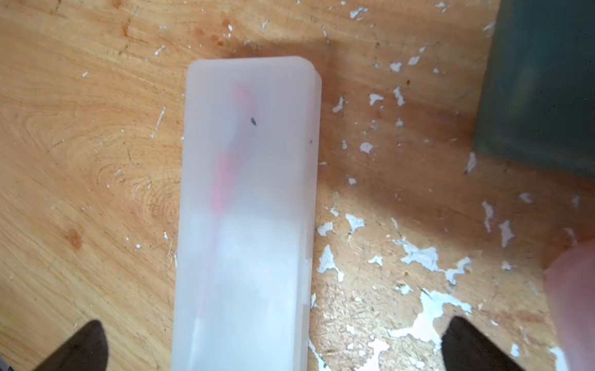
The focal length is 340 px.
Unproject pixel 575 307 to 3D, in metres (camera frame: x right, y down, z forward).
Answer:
(0.103, 0.042, 0.142)

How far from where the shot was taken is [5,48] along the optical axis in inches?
10.22

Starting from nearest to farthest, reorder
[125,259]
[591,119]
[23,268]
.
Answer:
[591,119] < [125,259] < [23,268]

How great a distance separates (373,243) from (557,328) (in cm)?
7.5

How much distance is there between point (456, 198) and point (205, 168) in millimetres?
119

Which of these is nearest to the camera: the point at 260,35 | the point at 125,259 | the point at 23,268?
the point at 260,35

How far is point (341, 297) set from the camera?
0.600 ft

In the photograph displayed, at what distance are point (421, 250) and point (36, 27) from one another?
30.8 centimetres

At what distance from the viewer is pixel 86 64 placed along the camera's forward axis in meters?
0.23

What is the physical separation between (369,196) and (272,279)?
0.06 metres

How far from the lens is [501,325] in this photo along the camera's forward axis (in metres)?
0.16

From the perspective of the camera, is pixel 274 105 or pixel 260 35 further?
pixel 260 35

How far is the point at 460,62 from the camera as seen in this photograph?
0.15m

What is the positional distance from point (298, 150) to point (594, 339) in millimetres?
129

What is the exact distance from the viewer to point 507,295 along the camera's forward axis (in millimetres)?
158

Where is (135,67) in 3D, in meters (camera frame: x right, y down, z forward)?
(-0.108, -0.074, 0.216)

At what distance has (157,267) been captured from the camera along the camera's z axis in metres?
0.22

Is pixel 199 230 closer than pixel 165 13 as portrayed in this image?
Yes

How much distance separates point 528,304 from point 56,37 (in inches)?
12.86

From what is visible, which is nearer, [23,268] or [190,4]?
[190,4]

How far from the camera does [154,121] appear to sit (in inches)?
8.42

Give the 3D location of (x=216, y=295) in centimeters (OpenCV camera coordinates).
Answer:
(-4.2, 5.1, 17.9)

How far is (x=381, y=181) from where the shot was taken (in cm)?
17.1
